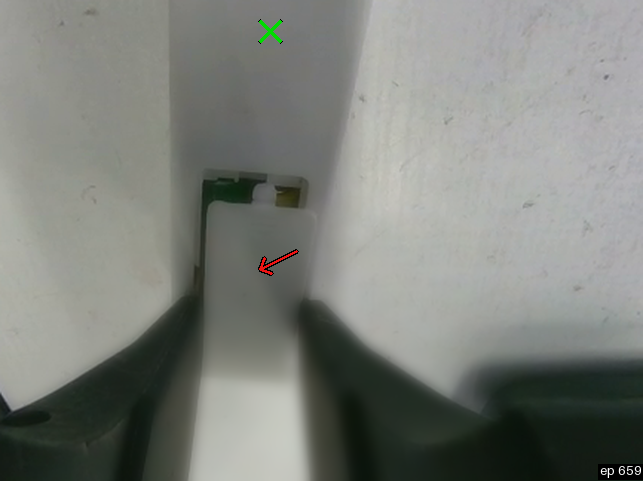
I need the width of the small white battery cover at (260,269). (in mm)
24 mm
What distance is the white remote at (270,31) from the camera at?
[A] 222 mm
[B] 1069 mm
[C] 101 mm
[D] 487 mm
C
